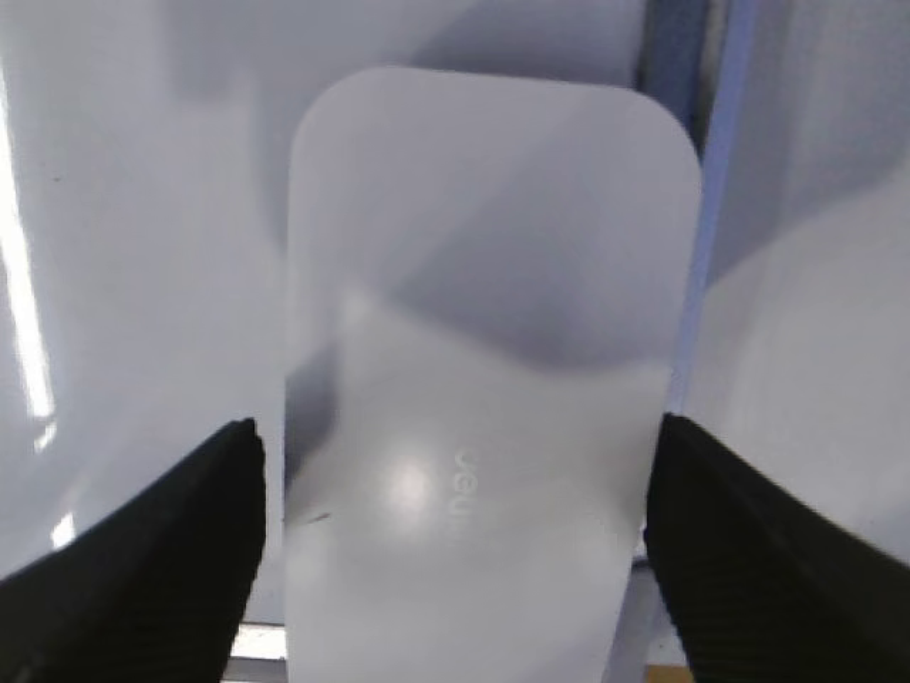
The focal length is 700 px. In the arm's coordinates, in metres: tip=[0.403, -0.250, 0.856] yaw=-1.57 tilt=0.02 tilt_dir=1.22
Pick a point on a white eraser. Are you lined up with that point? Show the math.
White eraser: pixel (484, 356)
Going straight down, the gripper lands at: (451, 461)
Error right in the image ≈ 0.005 m
Error up in the image ≈ 0.021 m
Image right, in the arm's axes = (cos(yaw), sin(yaw)) = (cos(-1.57), sin(-1.57)) = (0.001, -1.000)
Image up, in the arm's axes = (-sin(yaw), cos(yaw)) = (1.000, 0.001)
Move = error right × image right + error up × image up = 0.005 × (0.001, -1.000) + 0.021 × (1.000, 0.001) = (0.021, -0.005) m
Target = tip + move = (0.403, -0.250) + (0.021, -0.005) = (0.424, -0.255) m
Distance to move = √(0.021² + (-0.005)²) = 0.022 m
Lined up (within 0.02 m)? 0.022 ≥ 0.02, so no
